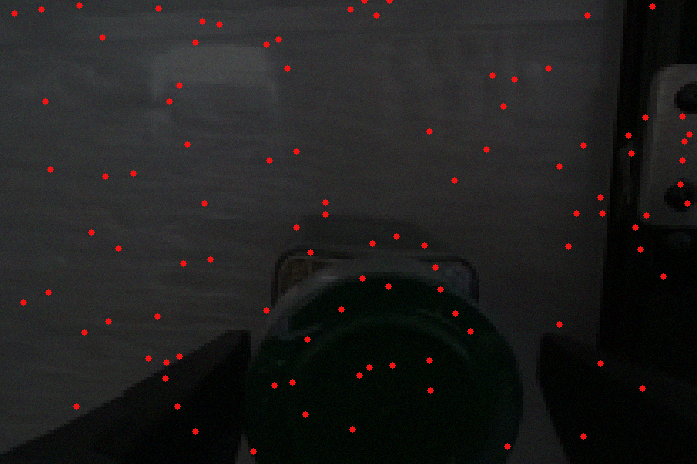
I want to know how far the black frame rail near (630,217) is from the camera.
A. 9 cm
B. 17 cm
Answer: B
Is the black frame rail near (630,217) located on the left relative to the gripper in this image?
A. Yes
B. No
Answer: B
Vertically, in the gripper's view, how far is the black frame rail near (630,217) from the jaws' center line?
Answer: up by 1 cm
